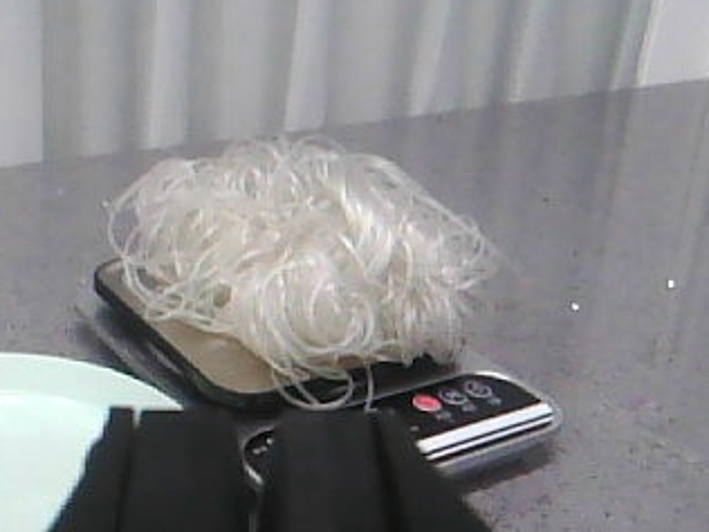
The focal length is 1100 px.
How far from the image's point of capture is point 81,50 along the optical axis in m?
0.801

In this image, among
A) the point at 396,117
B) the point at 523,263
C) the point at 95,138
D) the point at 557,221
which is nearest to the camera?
the point at 523,263

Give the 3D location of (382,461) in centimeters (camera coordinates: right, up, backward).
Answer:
(0.3, -1.9, -10.7)

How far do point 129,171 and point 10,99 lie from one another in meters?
0.098

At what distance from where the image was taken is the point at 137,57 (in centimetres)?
81.9

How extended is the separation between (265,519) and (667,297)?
1.935ft

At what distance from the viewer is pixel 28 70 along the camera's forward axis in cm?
75.2

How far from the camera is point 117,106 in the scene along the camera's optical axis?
0.830 metres

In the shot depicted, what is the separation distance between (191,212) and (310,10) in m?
0.433

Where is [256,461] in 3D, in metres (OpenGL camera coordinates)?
(-0.037, -0.074, -0.419)

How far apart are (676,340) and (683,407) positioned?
7.6 cm

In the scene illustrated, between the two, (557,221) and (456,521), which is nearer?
(456,521)

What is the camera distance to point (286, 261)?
0.454 meters

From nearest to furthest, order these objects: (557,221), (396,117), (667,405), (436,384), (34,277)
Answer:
1. (436,384)
2. (667,405)
3. (34,277)
4. (557,221)
5. (396,117)

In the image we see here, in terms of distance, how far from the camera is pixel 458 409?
0.468m

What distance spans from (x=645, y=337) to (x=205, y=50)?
0.425m

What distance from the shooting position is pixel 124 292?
19.83 inches

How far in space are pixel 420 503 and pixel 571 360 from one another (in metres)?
0.489

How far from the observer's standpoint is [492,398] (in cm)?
48.2

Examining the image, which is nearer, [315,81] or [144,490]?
[144,490]

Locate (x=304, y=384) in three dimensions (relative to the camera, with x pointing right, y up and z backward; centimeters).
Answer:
(-2.1, -4.9, -45.2)

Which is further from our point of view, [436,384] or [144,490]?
[436,384]

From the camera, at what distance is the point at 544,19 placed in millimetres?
1060
